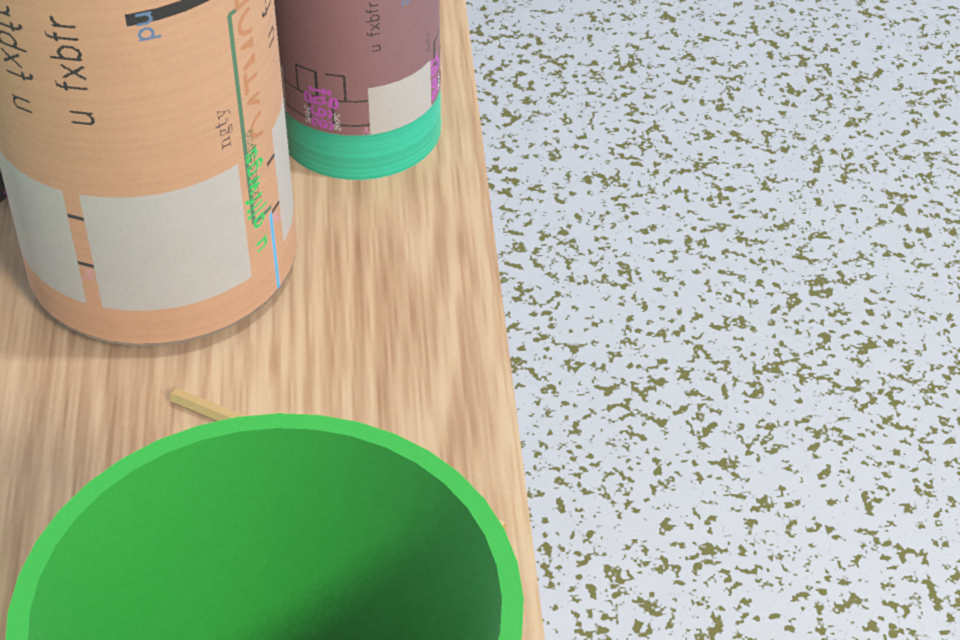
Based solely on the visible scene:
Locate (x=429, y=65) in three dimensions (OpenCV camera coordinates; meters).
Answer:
(-0.013, -0.065, 0.454)

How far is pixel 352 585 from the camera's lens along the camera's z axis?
0.287 m

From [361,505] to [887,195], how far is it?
1568mm

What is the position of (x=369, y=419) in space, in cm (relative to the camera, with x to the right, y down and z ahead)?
(-2.5, 2.3, 40.7)

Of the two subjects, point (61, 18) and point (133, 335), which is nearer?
point (61, 18)

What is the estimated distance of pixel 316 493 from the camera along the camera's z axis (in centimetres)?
27.6

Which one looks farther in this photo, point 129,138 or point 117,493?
point 129,138

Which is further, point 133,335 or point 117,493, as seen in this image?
point 133,335

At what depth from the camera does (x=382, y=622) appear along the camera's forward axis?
29.0 centimetres

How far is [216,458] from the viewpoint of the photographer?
269 millimetres

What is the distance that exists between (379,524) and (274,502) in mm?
17

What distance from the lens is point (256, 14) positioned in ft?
1.240

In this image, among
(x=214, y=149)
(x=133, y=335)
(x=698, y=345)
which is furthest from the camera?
(x=698, y=345)

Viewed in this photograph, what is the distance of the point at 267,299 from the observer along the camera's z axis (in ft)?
1.403

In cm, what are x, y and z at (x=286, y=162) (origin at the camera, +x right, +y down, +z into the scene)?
(-4.5, -3.7, 41.8)

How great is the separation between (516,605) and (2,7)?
0.592ft

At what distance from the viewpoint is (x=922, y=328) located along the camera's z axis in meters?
1.647

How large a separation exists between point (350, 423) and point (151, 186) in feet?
0.441

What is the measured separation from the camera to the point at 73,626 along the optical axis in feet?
0.853

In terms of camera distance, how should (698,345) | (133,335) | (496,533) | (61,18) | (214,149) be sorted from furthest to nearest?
(698,345), (133,335), (214,149), (61,18), (496,533)

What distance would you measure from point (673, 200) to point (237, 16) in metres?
1.423

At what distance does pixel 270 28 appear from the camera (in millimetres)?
389

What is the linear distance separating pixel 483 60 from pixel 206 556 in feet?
5.522
